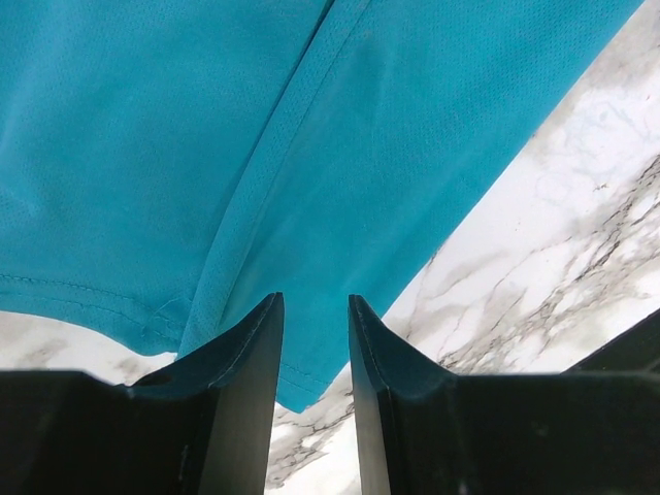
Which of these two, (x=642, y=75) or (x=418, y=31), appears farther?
(x=642, y=75)

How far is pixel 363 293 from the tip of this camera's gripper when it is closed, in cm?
6.0

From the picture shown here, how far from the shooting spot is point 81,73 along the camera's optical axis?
0.139 metres

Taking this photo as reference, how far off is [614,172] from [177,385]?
0.724ft

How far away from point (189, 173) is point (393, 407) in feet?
0.472

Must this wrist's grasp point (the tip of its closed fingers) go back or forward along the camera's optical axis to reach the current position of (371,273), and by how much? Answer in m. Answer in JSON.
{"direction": "forward", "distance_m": 0.052}

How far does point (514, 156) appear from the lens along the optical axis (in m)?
0.179

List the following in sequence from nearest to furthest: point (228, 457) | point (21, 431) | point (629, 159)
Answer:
point (21, 431)
point (228, 457)
point (629, 159)

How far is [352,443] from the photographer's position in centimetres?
27.4

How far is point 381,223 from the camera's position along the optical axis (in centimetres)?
18.7

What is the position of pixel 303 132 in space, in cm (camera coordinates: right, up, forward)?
(-1.2, 4.8, 16.3)

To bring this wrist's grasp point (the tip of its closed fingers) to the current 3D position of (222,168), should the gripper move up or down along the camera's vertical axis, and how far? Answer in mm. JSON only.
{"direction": "up", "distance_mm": 53}

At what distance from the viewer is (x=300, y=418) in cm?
25.3

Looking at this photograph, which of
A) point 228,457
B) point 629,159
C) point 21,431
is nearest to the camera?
point 21,431

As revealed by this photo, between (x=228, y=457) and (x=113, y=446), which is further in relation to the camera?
(x=228, y=457)

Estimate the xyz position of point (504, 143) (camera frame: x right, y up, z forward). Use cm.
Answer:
(7.5, 4.7, 17.5)

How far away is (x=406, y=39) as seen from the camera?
15.2 centimetres

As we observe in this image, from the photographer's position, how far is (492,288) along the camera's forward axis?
224 mm

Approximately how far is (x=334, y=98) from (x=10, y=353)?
7.79 inches

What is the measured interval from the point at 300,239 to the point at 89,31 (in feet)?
0.357

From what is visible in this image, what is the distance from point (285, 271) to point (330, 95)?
0.080m

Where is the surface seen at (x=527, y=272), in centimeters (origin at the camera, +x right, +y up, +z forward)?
(10.8, -1.1, 22.2)

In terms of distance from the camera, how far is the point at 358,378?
0.339 ft

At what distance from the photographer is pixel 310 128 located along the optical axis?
0.163m

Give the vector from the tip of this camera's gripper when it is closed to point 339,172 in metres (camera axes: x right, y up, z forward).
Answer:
(0.009, 0.053, 0.026)

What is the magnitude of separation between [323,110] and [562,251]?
0.152 m

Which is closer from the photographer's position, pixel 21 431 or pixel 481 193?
pixel 21 431
